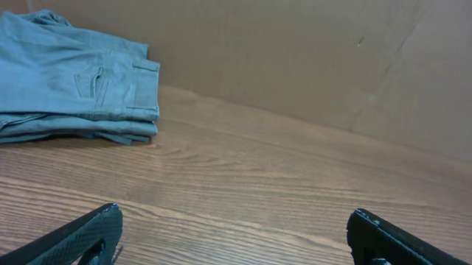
(1) How far does the cloth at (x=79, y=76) lie from the point of view of this shot?
Solution: 38.3 centimeters
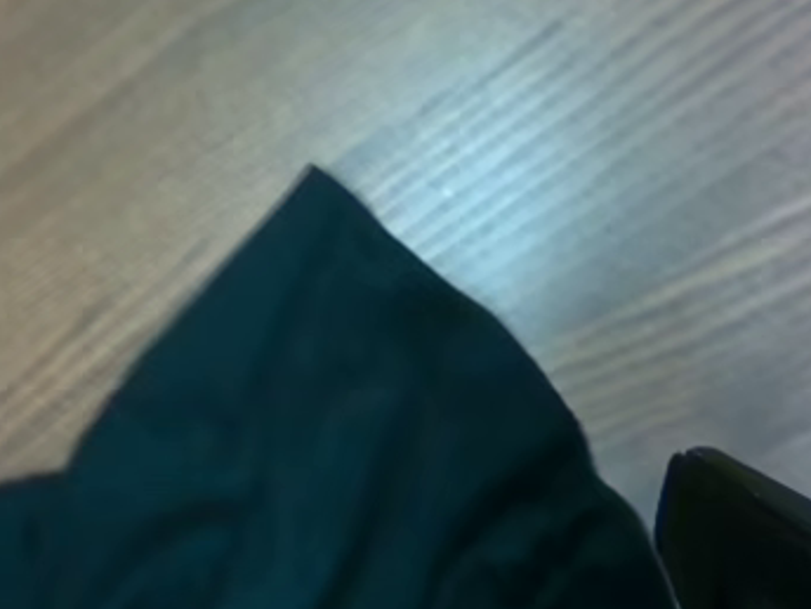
(2) How far does the black fabric at (x=326, y=480) lie from the point of view of this shot?
Solution: 35.4 centimeters
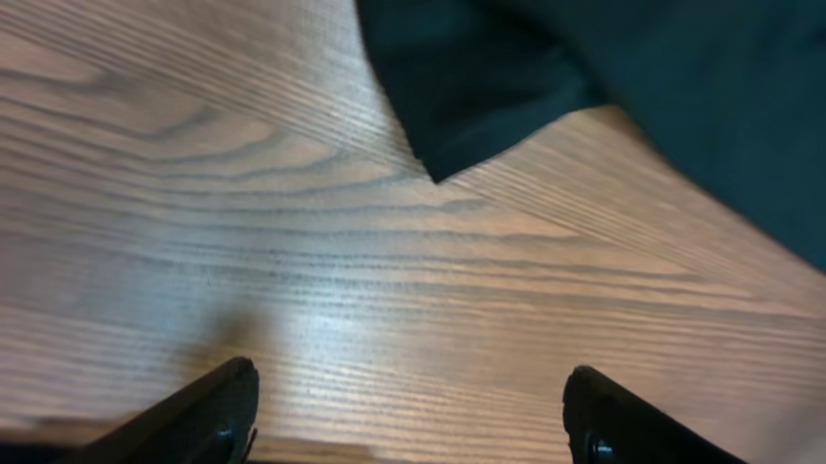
(3) How far does the black fabric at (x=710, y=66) lie from the point of view of this shot?
Solution: 23.2 centimeters
